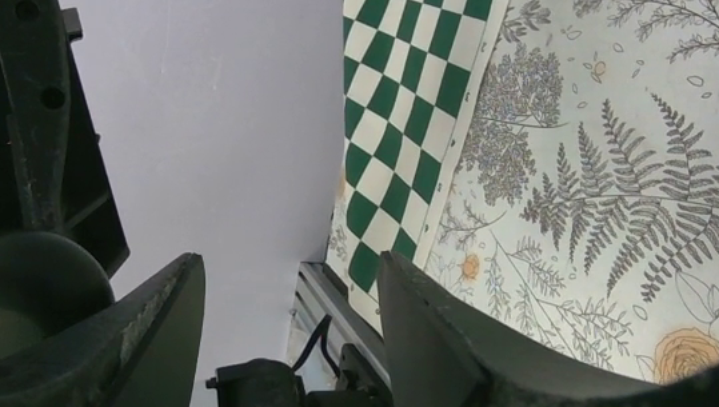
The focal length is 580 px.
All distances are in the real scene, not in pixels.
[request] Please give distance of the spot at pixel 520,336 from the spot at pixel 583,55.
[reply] 28.3 centimeters
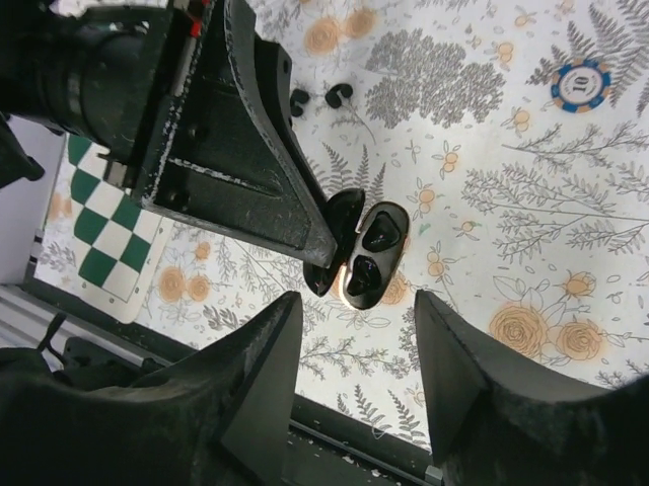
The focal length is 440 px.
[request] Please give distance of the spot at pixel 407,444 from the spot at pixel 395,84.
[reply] 30.5 centimeters
